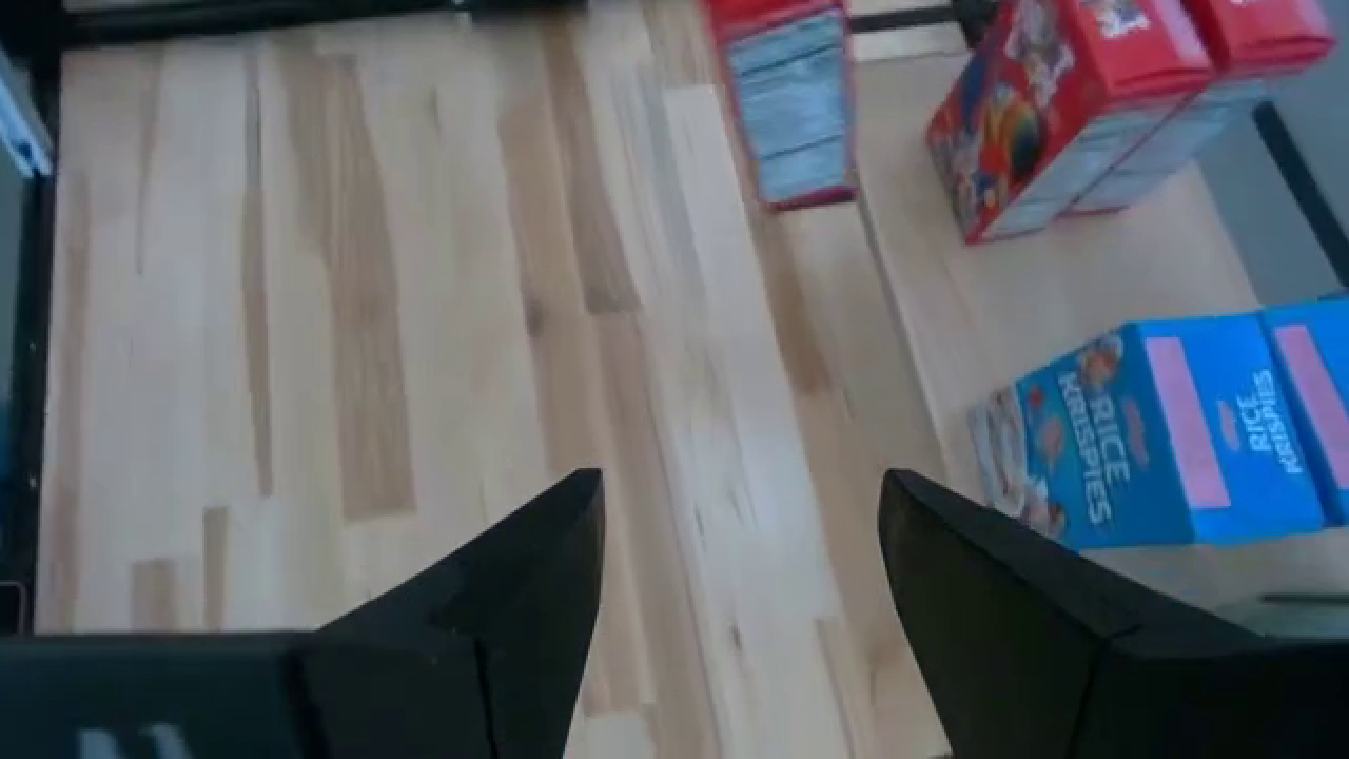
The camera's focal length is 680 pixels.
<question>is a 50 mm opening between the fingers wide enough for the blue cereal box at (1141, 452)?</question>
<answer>No</answer>
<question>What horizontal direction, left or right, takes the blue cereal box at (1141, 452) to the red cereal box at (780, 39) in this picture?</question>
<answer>Left</answer>
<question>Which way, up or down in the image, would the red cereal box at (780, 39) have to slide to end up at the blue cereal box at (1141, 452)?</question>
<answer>Down</answer>
